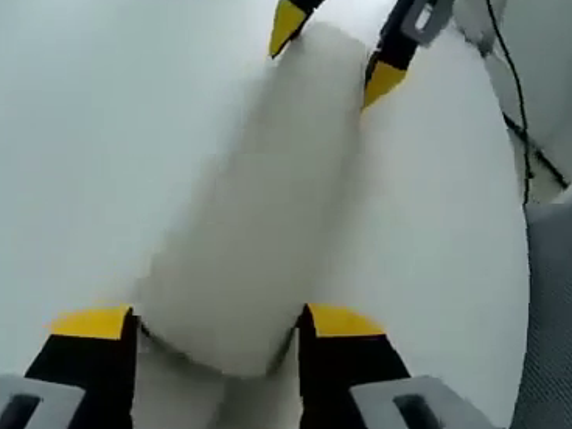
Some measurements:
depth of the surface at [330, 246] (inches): 6.8
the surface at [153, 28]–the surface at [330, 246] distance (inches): 7.4
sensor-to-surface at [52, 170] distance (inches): 5.1
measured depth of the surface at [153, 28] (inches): 7.5
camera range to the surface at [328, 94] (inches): 7.1
